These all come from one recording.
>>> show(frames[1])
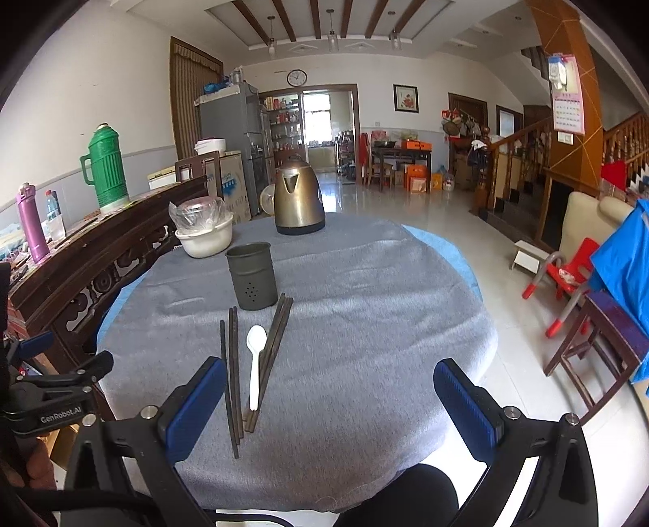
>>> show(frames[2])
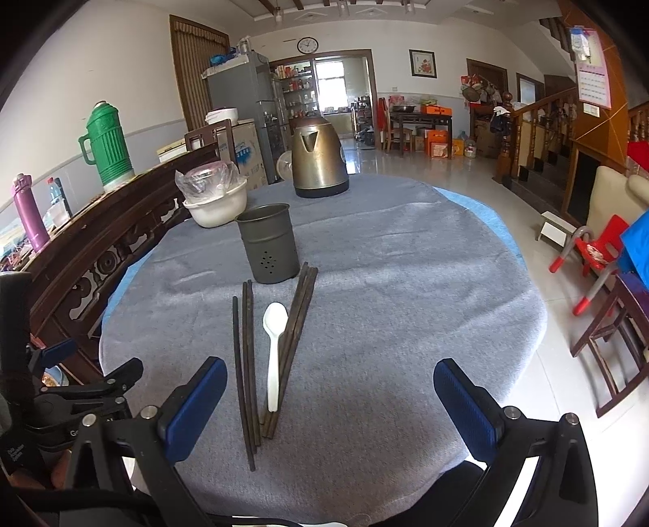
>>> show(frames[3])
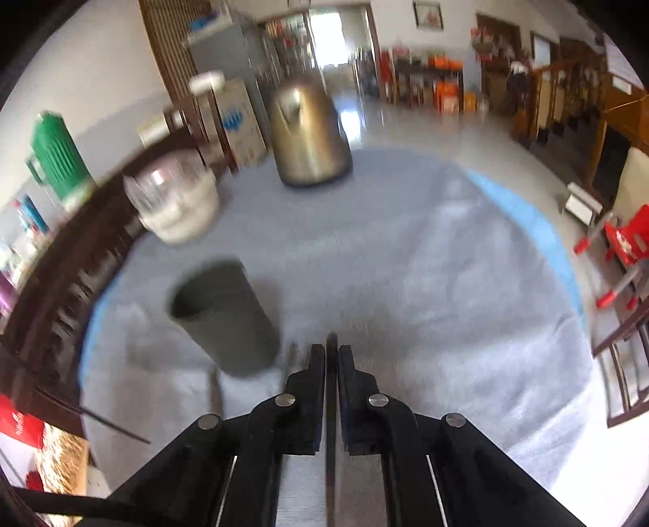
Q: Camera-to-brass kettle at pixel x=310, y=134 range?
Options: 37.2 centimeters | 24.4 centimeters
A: 37.2 centimeters
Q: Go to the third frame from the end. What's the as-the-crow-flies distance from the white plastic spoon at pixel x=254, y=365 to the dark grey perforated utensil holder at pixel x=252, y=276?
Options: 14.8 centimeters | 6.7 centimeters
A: 14.8 centimeters
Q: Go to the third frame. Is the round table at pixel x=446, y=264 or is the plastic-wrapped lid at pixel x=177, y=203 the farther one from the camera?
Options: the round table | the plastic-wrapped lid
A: the plastic-wrapped lid
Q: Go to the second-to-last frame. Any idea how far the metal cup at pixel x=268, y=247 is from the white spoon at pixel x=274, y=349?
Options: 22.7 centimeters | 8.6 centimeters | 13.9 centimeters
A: 13.9 centimeters
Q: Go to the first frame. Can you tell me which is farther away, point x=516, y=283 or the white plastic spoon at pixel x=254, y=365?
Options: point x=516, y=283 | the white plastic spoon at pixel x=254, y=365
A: point x=516, y=283
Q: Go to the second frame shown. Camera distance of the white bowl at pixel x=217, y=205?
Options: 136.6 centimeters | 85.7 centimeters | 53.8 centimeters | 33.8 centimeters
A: 53.8 centimeters
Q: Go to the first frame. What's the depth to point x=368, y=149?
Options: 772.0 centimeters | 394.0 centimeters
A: 394.0 centimeters
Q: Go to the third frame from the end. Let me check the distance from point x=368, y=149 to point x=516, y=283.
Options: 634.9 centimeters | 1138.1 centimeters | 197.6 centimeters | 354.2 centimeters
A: 354.2 centimeters
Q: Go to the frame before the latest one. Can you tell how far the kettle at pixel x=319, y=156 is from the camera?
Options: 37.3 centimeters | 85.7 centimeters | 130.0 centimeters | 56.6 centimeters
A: 56.6 centimeters
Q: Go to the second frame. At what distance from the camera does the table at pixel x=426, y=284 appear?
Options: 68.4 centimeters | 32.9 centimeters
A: 32.9 centimeters
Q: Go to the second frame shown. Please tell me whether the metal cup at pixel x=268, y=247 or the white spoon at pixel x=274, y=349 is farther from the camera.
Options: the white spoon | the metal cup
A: the metal cup
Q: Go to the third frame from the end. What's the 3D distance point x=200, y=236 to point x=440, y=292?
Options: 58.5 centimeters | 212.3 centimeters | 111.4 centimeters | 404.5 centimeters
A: 58.5 centimeters
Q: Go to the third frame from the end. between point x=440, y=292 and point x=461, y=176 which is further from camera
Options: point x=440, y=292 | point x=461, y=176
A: point x=461, y=176
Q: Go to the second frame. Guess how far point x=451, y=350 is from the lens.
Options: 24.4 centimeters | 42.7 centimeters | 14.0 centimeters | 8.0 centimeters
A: 24.4 centimeters
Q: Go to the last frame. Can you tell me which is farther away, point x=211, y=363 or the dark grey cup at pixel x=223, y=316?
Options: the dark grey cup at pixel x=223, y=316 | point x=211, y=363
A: point x=211, y=363
